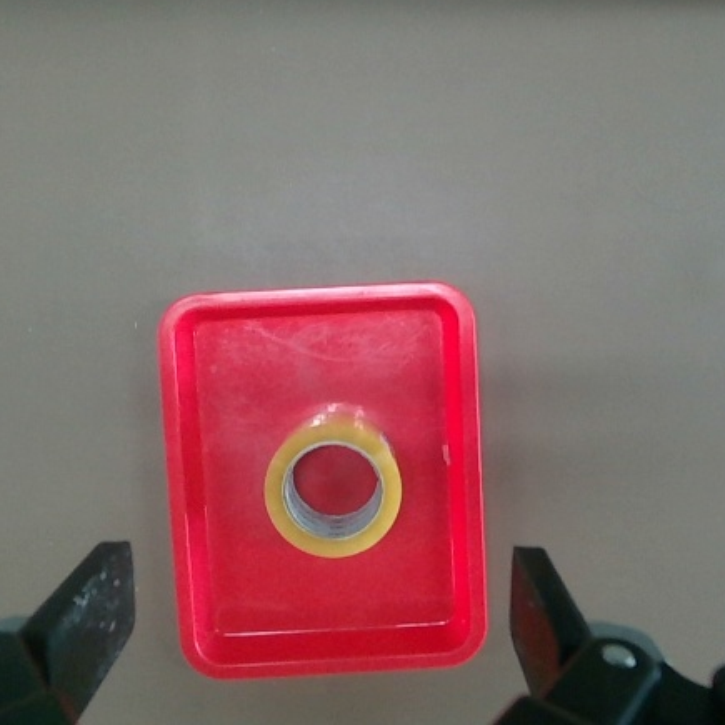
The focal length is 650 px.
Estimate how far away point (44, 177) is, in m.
0.563
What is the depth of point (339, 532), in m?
0.544
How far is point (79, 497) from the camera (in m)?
0.577
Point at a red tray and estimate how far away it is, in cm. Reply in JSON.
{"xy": [254, 362], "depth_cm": 57.2}
